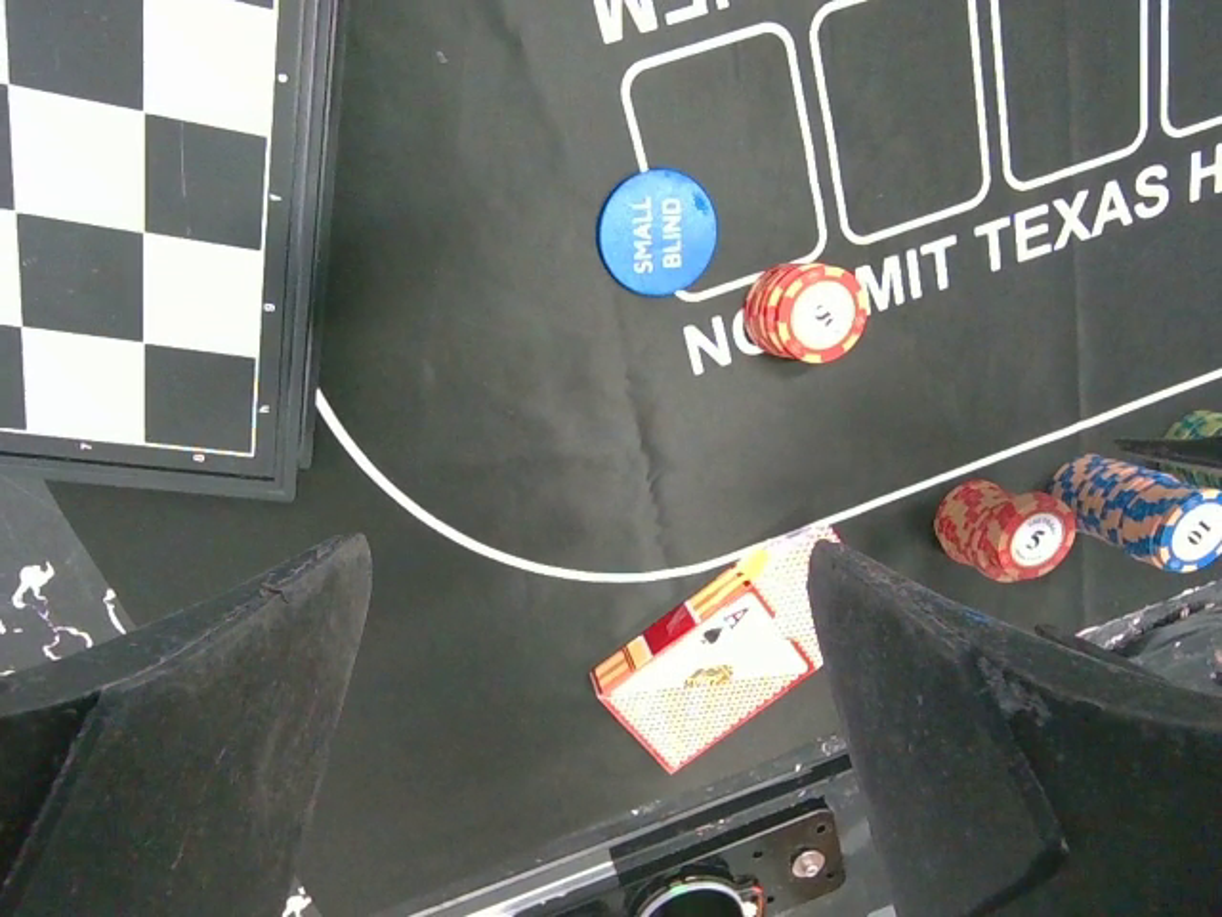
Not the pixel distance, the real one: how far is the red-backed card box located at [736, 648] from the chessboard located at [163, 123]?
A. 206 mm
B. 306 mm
B
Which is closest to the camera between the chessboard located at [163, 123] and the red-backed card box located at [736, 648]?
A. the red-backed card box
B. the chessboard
B
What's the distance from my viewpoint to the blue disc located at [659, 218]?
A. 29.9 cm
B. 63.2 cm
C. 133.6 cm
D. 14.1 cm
A
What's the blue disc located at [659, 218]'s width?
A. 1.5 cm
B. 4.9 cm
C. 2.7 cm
B
